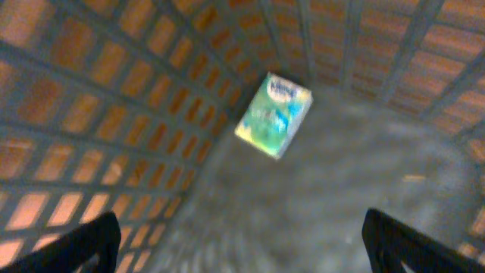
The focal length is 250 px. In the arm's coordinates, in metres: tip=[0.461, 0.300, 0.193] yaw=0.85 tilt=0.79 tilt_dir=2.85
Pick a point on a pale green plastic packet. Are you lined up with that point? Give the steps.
Pale green plastic packet: pixel (268, 125)
Where the gripper would land if lowered vertically: (307, 208)
Error right in the picture ≈ -0.036 m
Error up in the picture ≈ 0.088 m
Picture right, in the arm's axes = (cos(yaw), sin(yaw)) = (cos(0.85), sin(0.85)) = (0.660, 0.751)
Picture up, in the arm's axes = (-sin(yaw), cos(yaw)) = (-0.751, 0.660)
Move = error right × picture right + error up × picture up = -0.036 × (0.660, 0.751) + 0.088 × (-0.751, 0.660) = (-0.090, 0.031) m
New position = tip + move = (0.461, 0.300) + (-0.090, 0.031) = (0.371, 0.331) m
Distance to move = √((-0.090)² + 0.031²) = 0.095 m
Lined up (within 0.02 m)? 0.095 ≥ 0.02, so no
